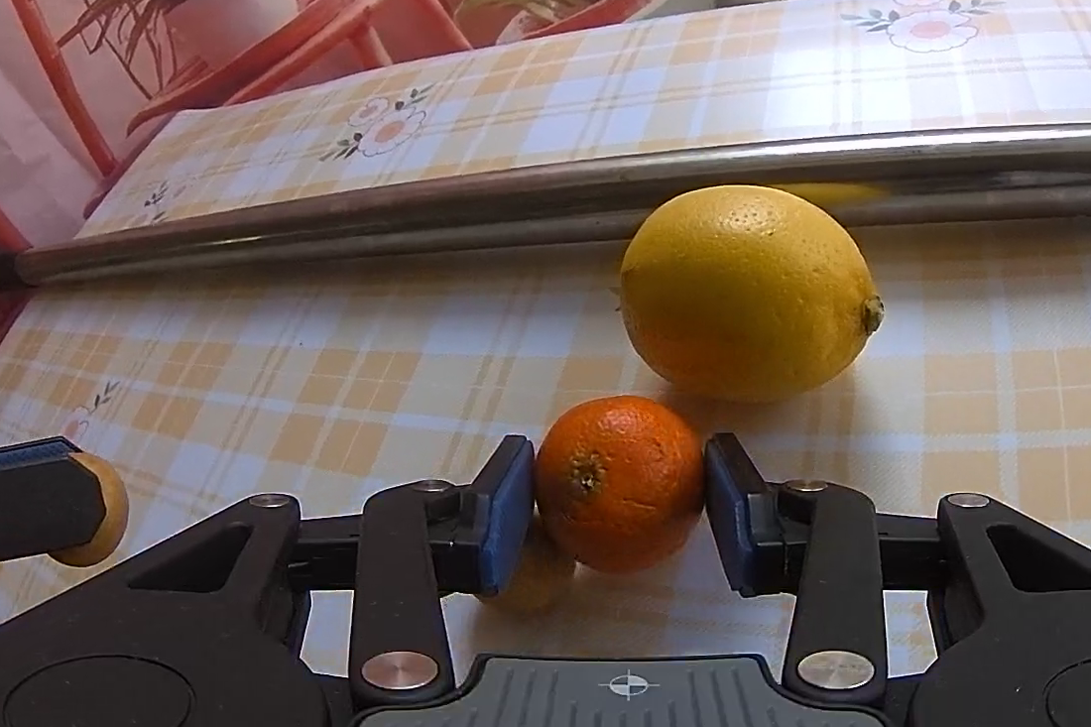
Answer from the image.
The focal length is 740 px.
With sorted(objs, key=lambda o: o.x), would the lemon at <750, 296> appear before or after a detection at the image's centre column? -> after
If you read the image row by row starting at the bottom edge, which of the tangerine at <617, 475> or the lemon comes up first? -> the tangerine
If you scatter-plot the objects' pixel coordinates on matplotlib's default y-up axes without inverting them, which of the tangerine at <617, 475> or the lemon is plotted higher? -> the tangerine
